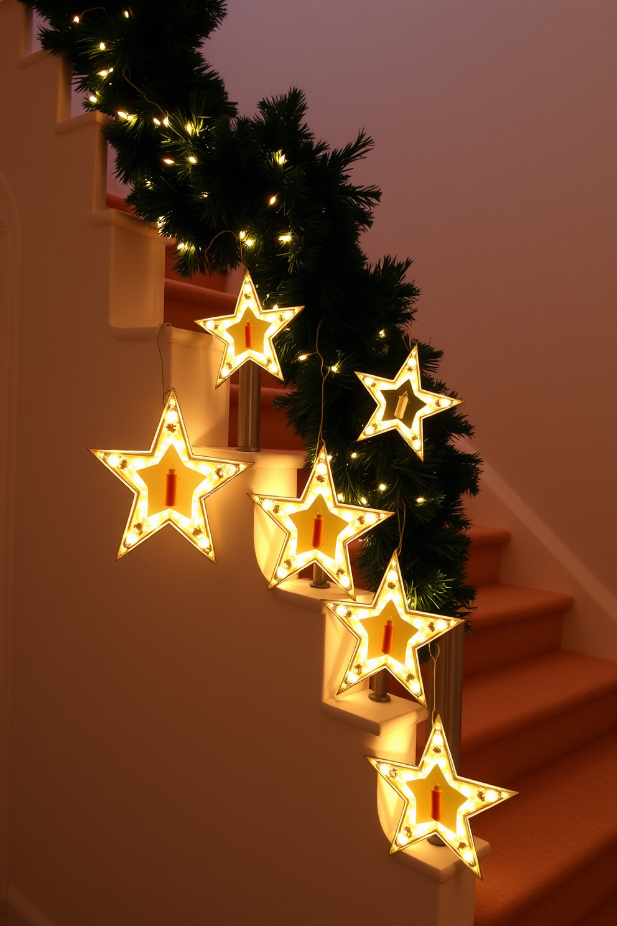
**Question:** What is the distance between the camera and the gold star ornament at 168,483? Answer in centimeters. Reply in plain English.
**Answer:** In camera coordinates, the gold star ornament at 168,483 has a depth of 147.3 centimeters.

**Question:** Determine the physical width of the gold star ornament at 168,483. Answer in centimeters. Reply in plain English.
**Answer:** Width-wise, the gold star ornament at 168,483 comes in at 26.8 centimeters.

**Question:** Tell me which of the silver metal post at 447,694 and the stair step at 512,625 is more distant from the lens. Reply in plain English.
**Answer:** When the silver metal post at 447,694 and the stair step at 512,625 are compared by camera distance, the farther is the stair step.

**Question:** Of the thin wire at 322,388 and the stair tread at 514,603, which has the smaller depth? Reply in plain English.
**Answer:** Of the thin wire at 322,388 and the stair tread at 514,603, nearest the camera position is the thin wire.

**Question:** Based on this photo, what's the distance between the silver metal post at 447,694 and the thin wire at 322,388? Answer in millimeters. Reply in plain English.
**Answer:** Taking depth into account, the silver metal post at 447,694 and the thin wire at 322,388 are 482 millimeters apart.

